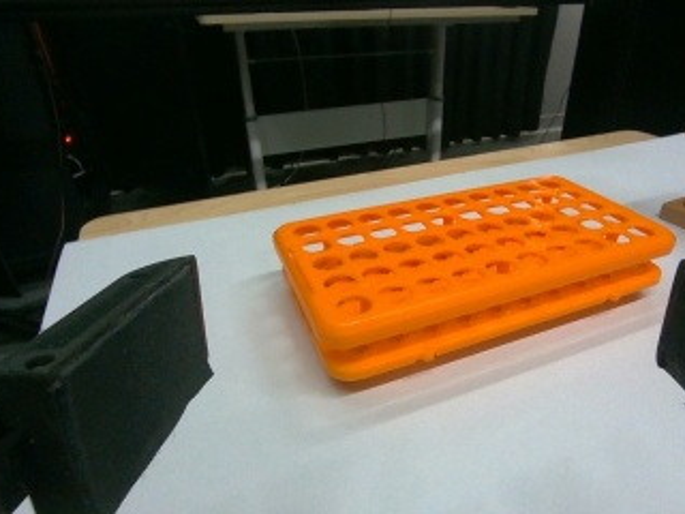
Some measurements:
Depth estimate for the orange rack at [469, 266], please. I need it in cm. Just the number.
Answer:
26.4
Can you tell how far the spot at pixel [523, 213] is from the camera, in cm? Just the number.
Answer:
32.0
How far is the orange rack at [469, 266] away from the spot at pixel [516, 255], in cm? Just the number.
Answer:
3.3
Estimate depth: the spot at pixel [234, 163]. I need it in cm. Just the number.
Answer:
220.6
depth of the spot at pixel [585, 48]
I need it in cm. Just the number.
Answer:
141.0
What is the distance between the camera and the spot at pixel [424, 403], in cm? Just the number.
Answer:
23.9
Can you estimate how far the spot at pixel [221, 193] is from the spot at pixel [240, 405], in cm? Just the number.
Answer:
187.4
